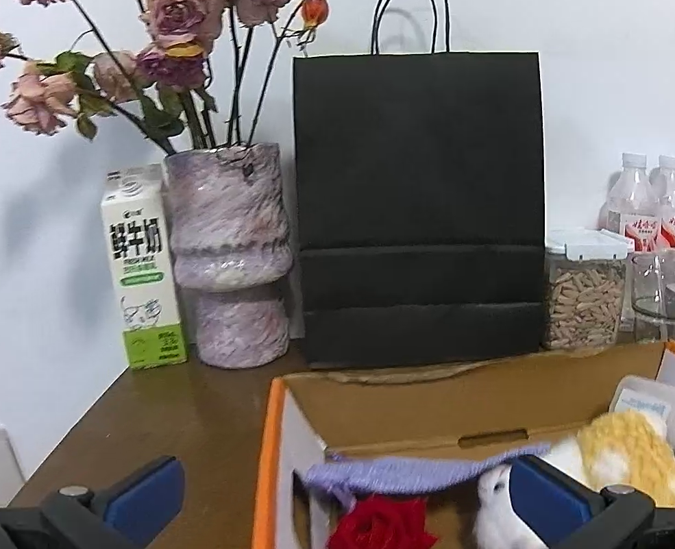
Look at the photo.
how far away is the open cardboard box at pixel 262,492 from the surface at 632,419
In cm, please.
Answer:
19.4
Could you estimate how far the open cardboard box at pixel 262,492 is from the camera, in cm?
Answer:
22.7
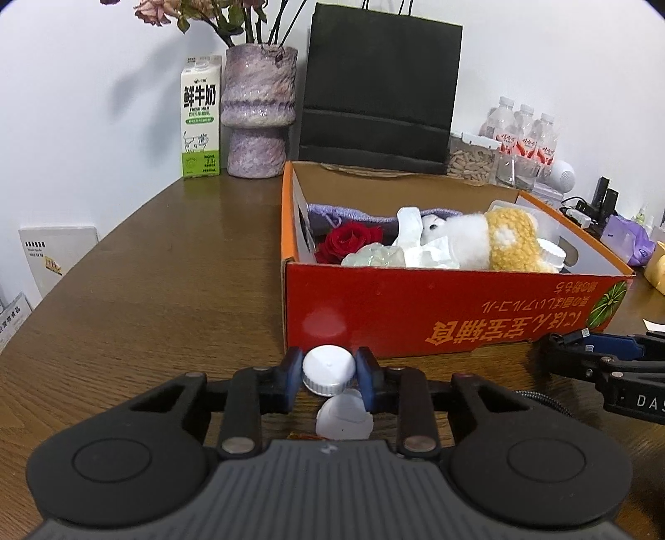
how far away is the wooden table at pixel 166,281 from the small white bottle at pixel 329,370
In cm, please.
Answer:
18.2
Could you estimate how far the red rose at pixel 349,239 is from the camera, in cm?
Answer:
24.2
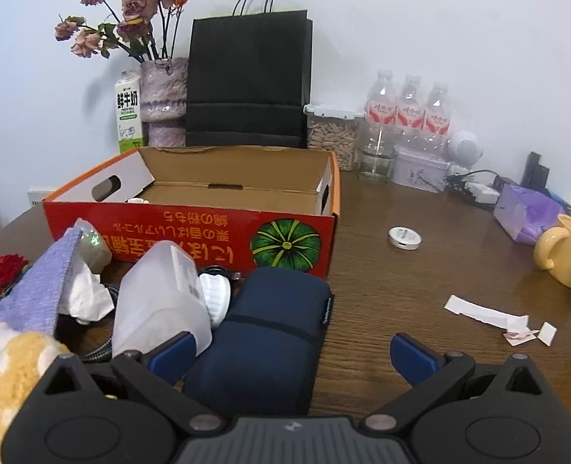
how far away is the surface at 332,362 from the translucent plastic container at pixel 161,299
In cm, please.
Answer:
12.3
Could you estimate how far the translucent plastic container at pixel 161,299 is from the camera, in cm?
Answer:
15.9
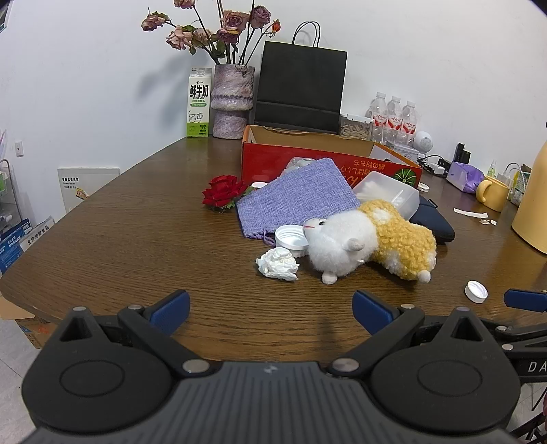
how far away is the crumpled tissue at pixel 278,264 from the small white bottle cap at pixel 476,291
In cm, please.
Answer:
22.5
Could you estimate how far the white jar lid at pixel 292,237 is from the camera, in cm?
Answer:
26.1
